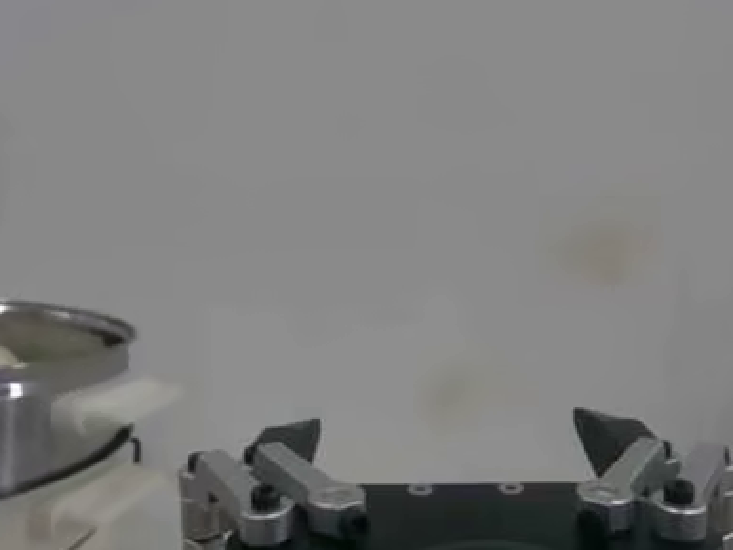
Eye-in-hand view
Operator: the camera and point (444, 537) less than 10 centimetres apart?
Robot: no
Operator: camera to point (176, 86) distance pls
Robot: around 76 centimetres
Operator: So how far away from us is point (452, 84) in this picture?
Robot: around 70 centimetres
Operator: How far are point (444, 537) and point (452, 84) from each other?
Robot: around 63 centimetres
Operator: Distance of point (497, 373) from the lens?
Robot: around 71 centimetres
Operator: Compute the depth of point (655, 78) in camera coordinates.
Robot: around 67 centimetres
